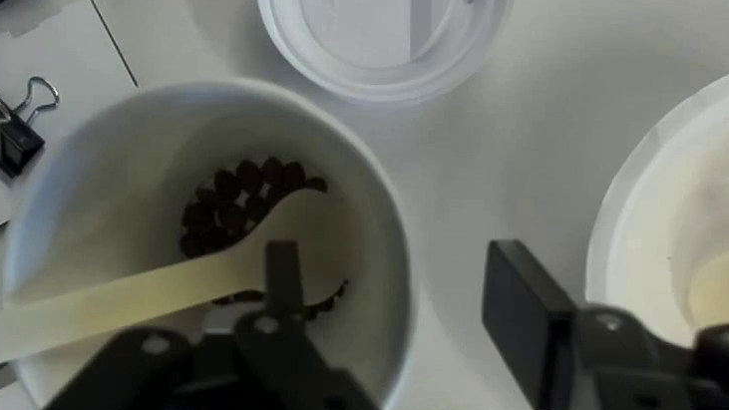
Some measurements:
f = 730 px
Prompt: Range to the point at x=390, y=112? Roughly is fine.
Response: 0.31 metres

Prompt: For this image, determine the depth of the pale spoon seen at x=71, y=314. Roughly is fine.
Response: 0.15 metres

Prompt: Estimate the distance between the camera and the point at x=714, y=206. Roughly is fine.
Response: 0.31 metres

